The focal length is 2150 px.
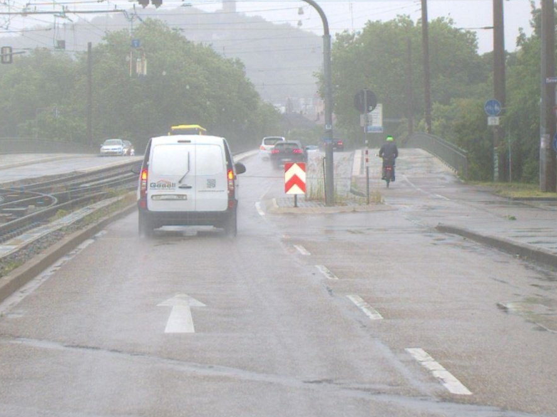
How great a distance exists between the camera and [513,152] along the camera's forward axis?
7997cm

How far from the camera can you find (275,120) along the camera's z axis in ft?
171

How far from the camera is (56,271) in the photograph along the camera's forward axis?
26.0m

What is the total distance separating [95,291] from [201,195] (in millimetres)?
14029

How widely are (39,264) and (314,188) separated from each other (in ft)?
89.1

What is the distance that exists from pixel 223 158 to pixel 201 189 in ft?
2.15

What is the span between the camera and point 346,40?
5399cm

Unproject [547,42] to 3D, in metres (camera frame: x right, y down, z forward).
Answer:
(9.50, -5.83, 76.30)

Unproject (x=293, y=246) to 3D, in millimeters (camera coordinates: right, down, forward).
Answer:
(362, 911, 52257)

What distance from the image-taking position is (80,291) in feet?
74.5

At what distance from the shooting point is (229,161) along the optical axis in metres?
36.9

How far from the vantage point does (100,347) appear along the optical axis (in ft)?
54.2

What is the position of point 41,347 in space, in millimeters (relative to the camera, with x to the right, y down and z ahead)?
(-1830, 1070, 16584)

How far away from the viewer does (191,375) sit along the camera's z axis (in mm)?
14511

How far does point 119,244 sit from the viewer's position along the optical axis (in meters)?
32.9

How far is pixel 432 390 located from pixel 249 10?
38.8 meters
